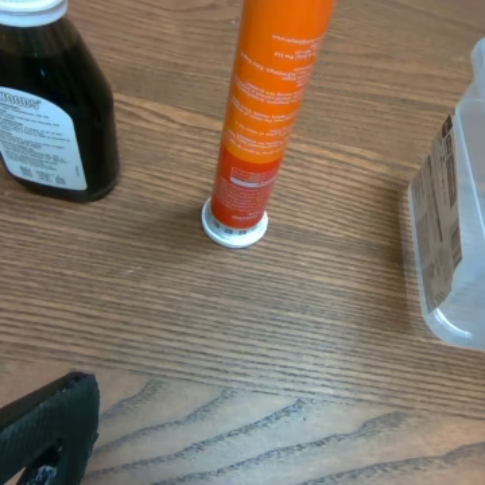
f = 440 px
Query: Moving the orange tube toward the printed label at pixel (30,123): is that a move to the left or to the right in this view?
Result: left
Query: To back the gripper away from the dark bottle along the image's horizontal axis, should it move left or right?
Result: right
Query: Going by the picture alone, is the orange tube up or down from the printed label? One word.
Result: up
